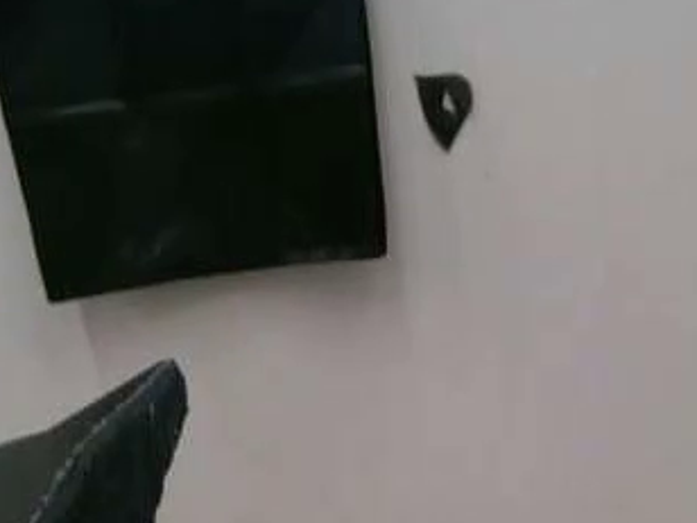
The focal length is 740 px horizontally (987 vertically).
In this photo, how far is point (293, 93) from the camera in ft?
2.04

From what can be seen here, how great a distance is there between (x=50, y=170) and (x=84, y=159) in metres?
0.03

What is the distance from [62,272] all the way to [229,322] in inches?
5.82

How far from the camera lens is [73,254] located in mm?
675

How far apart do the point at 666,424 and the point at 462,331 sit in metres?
0.20

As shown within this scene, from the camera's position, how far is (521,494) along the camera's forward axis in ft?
2.25

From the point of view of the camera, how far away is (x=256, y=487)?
0.73 m

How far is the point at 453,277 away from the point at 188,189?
9.32 inches

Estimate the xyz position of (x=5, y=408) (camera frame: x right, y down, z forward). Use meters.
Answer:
(-0.341, 0.112, 0.761)

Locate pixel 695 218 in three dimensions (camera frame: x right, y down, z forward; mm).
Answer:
(299, -29, 611)

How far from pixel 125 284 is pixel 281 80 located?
7.93 inches

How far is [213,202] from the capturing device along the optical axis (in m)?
0.65

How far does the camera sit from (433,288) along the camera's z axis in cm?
66.3

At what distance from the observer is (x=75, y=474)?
91 millimetres

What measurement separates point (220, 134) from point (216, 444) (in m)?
0.23

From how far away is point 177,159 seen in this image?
0.65 meters

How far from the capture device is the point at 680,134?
60.1cm

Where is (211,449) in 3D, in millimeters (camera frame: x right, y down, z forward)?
(-134, 140, 733)
